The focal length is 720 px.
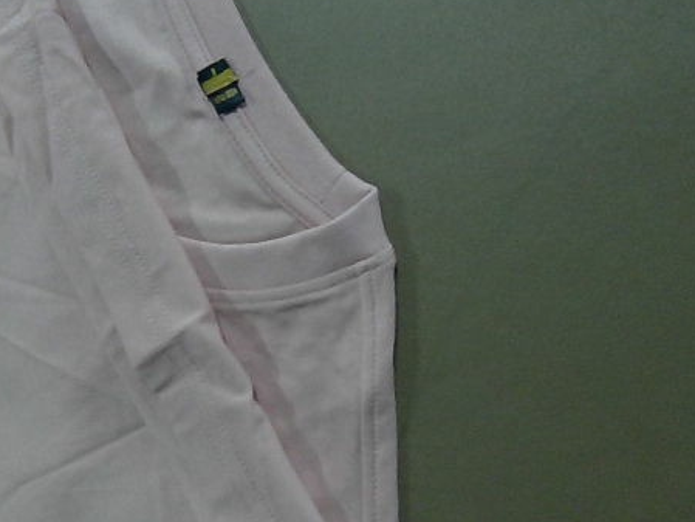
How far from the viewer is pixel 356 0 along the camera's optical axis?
23.3 centimetres

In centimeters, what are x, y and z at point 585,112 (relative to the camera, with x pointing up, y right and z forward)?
(4.6, 7.3, 22.3)

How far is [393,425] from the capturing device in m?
0.235

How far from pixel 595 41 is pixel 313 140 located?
93mm

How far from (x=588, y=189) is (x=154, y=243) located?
0.144 metres

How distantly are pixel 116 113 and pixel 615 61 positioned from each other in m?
0.166

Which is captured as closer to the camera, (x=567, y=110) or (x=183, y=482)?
(x=567, y=110)

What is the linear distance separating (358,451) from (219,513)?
53mm

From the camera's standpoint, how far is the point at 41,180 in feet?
0.827

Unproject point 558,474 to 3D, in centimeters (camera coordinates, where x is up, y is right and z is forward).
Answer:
(-6.6, 6.5, 22.8)

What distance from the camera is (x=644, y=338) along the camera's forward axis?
8.76 inches

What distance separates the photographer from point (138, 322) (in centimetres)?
24.8

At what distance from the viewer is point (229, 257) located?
0.794ft

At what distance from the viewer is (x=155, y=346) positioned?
0.247m

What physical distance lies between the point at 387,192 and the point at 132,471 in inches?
5.16

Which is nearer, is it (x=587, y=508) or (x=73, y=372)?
(x=587, y=508)

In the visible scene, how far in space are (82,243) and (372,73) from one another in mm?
118

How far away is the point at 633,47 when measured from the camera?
22.0cm

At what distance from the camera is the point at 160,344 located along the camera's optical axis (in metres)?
0.247

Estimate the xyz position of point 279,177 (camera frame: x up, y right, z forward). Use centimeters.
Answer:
(2.8, -2.3, 23.8)

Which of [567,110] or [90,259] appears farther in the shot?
[90,259]
